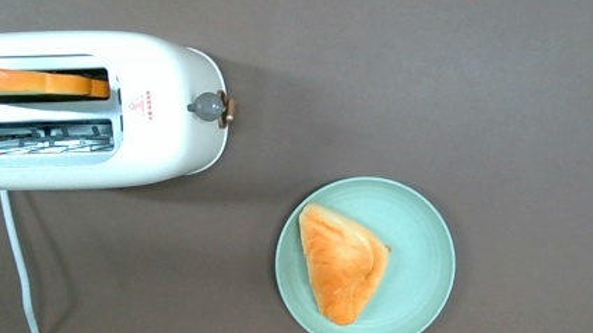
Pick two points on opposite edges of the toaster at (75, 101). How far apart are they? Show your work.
Physical size ≈ 12.7 cm
Opposite edges: (73, 30), (78, 187)
Size in pixels = sqrt((78 - 73)^2 + (187 - 30)^2) = 157 px
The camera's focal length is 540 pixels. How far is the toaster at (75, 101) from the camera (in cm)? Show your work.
Depth = focal length * physical size / size in pixels = 540 * 12.7 / 157 = 43.7 cm
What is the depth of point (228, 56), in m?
0.589
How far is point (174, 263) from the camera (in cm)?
61.9
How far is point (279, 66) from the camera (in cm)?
59.1
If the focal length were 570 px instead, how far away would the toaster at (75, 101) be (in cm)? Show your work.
Depth = focal length * physical size / size in pixels = 570 * 12.7 / 157 = 46.1 cm
